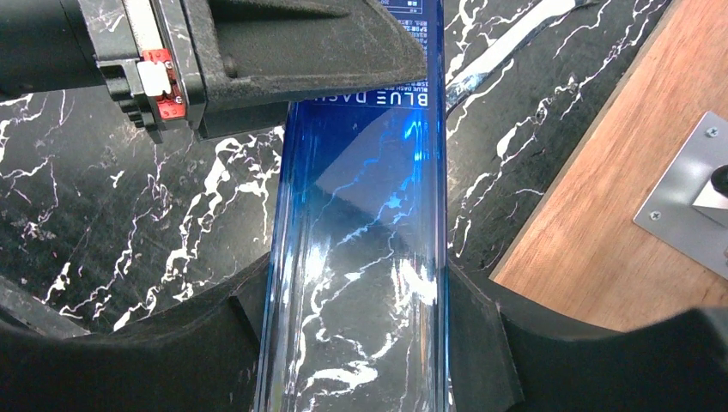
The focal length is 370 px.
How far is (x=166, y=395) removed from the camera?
0.062m

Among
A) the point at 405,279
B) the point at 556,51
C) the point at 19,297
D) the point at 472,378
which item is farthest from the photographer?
the point at 19,297

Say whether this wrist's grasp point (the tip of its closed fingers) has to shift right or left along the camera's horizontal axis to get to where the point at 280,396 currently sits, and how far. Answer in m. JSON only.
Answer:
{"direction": "left", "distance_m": 0.023}

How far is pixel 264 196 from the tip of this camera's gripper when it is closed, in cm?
18.3

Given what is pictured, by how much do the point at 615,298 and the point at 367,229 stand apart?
0.921 feet

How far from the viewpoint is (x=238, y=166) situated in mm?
308

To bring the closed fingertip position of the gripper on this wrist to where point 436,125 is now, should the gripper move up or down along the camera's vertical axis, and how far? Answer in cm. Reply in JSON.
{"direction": "up", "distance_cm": 4.9}

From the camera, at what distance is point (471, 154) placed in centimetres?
30.4

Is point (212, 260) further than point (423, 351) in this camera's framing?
Yes

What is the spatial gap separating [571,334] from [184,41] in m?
0.098

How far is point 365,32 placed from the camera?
11.9 centimetres

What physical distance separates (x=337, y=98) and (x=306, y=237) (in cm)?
5.2

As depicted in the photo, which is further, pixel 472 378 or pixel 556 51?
pixel 556 51

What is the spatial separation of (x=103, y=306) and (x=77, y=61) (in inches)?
11.19

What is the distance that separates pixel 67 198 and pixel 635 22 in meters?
0.487

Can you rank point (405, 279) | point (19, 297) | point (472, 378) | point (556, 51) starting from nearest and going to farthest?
point (472, 378)
point (405, 279)
point (556, 51)
point (19, 297)

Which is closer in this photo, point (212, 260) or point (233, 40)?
point (233, 40)

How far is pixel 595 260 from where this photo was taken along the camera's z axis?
299 mm

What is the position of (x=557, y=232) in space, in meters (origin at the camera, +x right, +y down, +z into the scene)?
(0.155, 0.018, 0.297)

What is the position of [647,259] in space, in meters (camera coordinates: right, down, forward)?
(0.230, 0.040, 0.299)

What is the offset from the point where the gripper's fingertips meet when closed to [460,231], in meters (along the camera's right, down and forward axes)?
(0.082, -0.001, 0.161)

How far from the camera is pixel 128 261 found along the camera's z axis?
0.318 meters

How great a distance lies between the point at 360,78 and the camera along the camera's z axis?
0.117 metres

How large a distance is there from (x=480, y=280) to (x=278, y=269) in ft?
0.205

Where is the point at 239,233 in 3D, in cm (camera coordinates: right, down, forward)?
(-10.6, 2.0, 31.4)

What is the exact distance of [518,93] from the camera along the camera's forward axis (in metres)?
0.298

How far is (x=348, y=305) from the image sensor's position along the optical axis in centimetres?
11.7
